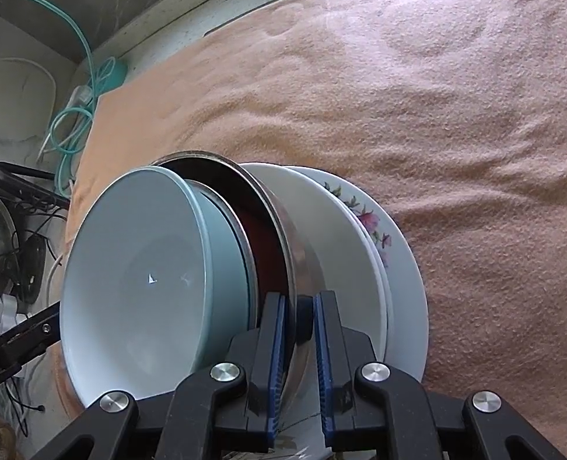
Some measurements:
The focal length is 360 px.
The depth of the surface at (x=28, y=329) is 14.5 cm.
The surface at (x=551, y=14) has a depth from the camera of 16.9 cm.
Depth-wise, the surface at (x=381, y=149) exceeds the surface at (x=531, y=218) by 5.7 cm.
